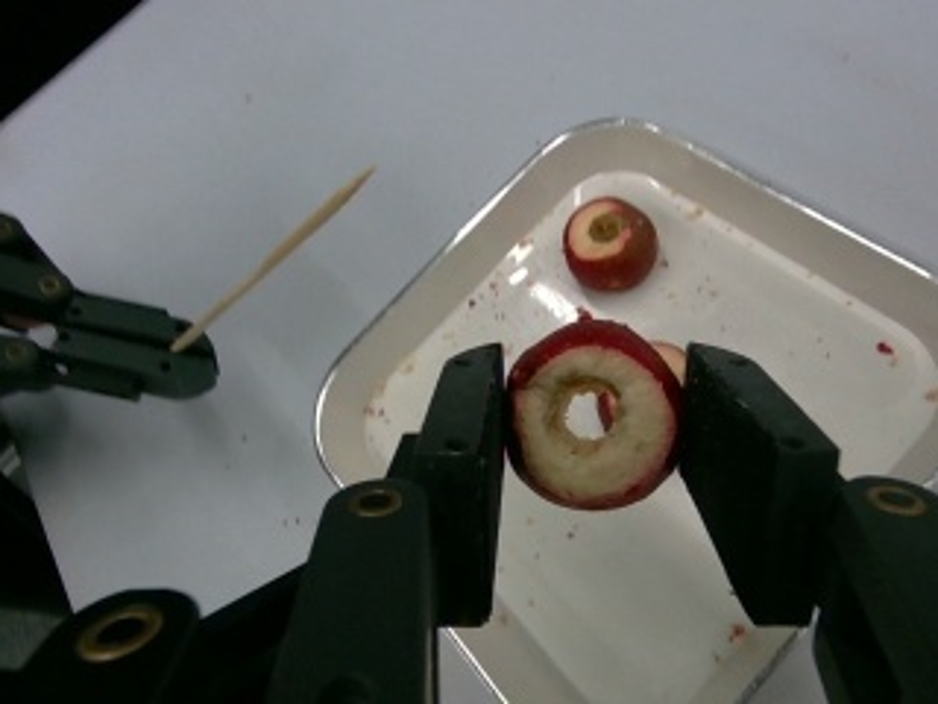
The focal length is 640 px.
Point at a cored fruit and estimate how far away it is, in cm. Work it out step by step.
Pixel: (587, 473)
Endpoints: (593, 321), (593, 508)
Apparent span = 508 - 321 = 187 px
True span ≈ 2.5 cm
Depth = focal length * true span / apparent span = 640 * 2.5 / 187 = 8.6 cm
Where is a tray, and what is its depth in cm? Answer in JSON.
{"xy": [619, 626], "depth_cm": 16.5}
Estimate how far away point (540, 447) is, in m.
0.08
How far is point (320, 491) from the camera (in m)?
0.21
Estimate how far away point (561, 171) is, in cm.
22.1
